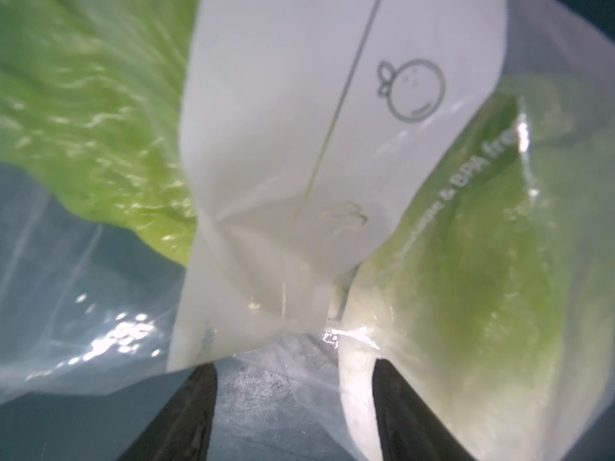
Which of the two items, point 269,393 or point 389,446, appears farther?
point 269,393

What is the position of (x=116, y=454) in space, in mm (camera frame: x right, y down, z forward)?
(-173, 189, 230)

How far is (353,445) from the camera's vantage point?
0.664 ft

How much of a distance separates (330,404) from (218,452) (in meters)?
0.107

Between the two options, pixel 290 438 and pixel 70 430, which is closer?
pixel 290 438

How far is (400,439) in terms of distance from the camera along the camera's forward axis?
8.2 centimetres

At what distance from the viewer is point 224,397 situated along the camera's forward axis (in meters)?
0.212

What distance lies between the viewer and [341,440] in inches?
8.05

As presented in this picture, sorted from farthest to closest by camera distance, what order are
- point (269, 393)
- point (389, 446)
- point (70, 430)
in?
point (70, 430) → point (269, 393) → point (389, 446)

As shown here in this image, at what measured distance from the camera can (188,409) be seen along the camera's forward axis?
0.272 feet

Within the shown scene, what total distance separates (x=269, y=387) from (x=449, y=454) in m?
0.171

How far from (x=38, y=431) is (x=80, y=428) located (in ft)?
0.158

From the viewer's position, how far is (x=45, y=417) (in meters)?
0.234

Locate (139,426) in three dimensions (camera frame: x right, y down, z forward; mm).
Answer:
(-148, 160, 224)

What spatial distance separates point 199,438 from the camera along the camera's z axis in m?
0.095

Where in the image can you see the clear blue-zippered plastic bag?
(26, 283)

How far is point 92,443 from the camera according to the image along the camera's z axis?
0.759 feet

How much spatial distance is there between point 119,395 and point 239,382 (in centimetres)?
11.3
